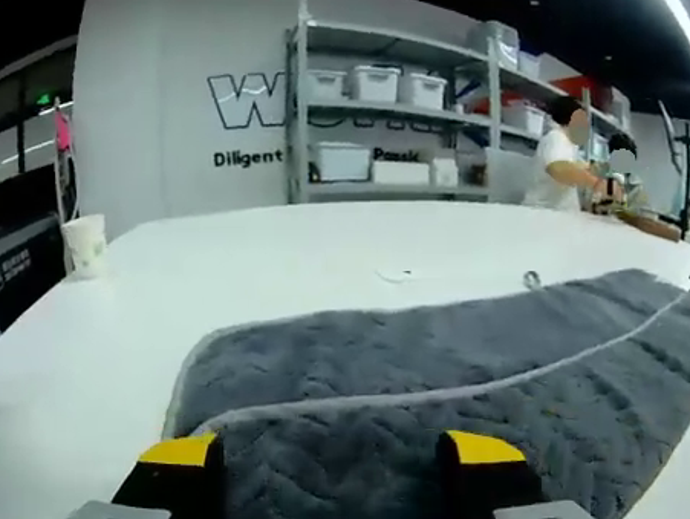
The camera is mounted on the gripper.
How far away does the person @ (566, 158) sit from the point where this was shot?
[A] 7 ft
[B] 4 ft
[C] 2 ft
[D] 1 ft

B

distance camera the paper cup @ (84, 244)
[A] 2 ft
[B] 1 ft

B

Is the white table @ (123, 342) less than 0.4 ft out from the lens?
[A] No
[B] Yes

A

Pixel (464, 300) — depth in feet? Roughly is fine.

1 ft

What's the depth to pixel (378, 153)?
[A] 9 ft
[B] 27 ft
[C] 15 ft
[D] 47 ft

A

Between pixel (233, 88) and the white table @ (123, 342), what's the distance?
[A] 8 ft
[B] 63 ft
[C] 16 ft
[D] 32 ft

A

